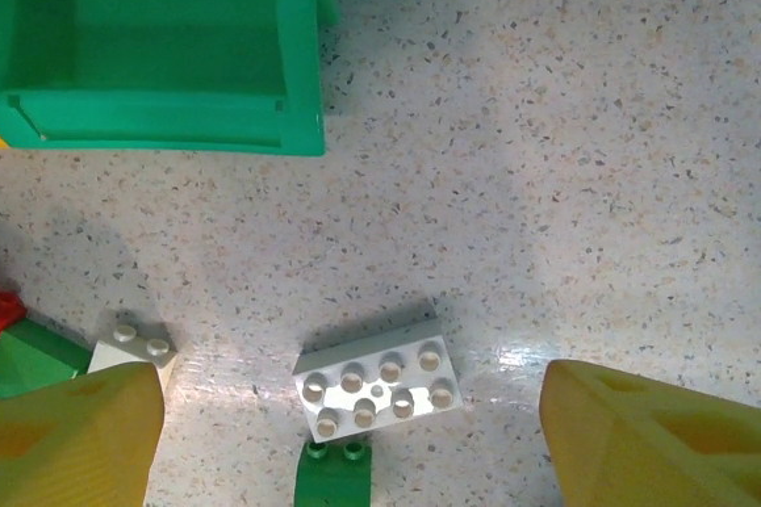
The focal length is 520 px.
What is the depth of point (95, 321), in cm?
23.5
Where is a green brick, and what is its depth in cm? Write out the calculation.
Position in the image: (334, 474)
Edges: (296, 472), (371, 472)
Size in the image = 371 - 296 = 75 px
Actual size ≈ 3.2 cm
Distance = focal length × actual size / size in the image = 520 × 3.2 / 75 = 22.2 cm
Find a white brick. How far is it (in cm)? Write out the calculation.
Position in the image: (379, 382)
Edges: (301, 402), (450, 362)
Size in the image = √((450 - 301)² + (402 - 362)²) = 154 px
Actual size ≈ 6.2 cm
Distance = focal length × actual size / size in the image = 520 × 6.2 / 154 = 20.9 cm
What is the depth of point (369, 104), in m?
0.21
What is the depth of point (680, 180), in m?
0.20
